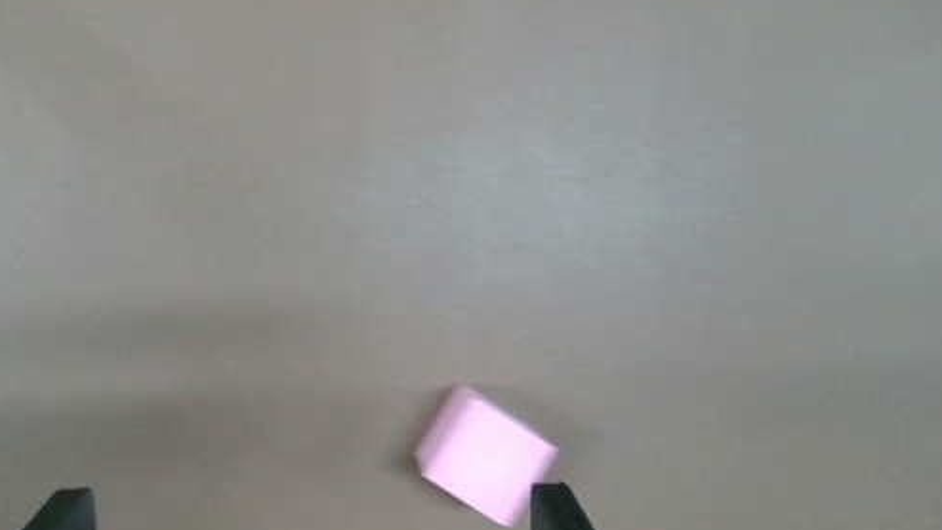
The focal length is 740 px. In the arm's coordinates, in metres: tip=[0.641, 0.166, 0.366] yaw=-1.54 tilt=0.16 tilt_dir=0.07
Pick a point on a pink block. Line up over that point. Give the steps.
Pink block: at (477, 450)
Going straight down, the gripper lands at: (349, 331)
Offset right in the image ~ 0.082 m
Offset up in the image ~ -0.072 m
Image right, in the arm's axes = (cos(yaw), sin(yaw)) = (cos(-1.54), sin(-1.54)) = (0.031, -1.000)
Image up, in the arm's axes = (-sin(yaw), cos(yaw)) = (1.000, 0.031)
Move = offset right * image right + offset up * image up = 0.082 * (0.031, -1.000) + (-0.072) * (1.000, 0.031) = (-0.069, -0.084) m
New position = tip + move = (0.641, 0.166) + (-0.069, -0.084) = (0.572, 0.082) m
Length of the move = sqrt((-0.069)**2 + (-0.084)**2) = 0.109 m
Lined up to begin with (within 0.02 m)? 0.109 >= 0.02, so no
